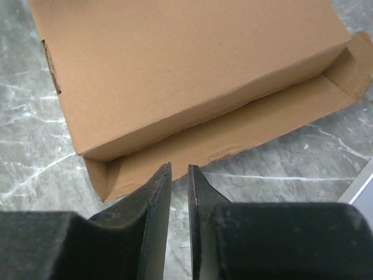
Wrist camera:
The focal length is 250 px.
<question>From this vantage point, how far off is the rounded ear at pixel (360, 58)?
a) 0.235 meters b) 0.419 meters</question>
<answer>a</answer>
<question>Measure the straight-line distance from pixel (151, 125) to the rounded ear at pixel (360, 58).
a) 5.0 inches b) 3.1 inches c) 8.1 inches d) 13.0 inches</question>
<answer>c</answer>
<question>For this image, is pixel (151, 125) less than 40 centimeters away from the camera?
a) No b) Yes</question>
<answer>b</answer>
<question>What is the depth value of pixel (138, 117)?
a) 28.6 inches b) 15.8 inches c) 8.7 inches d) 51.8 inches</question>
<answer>c</answer>
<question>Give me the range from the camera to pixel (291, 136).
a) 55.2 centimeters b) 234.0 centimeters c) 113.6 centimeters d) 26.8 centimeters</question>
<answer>d</answer>
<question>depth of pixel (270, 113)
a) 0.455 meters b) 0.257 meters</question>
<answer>b</answer>
